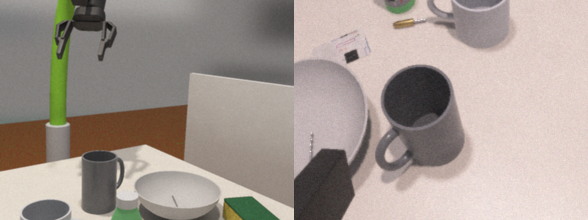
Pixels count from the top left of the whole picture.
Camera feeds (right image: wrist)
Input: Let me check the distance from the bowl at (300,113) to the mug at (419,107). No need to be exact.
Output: 18 cm.
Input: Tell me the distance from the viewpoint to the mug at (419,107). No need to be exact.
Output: 45 cm.
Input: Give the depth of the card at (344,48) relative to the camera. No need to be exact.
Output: 54 cm.
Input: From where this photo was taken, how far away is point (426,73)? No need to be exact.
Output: 39 cm.
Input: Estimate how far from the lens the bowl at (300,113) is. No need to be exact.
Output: 50 cm.
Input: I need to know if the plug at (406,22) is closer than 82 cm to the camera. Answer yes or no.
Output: Yes.
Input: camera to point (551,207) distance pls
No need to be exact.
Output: 40 cm.
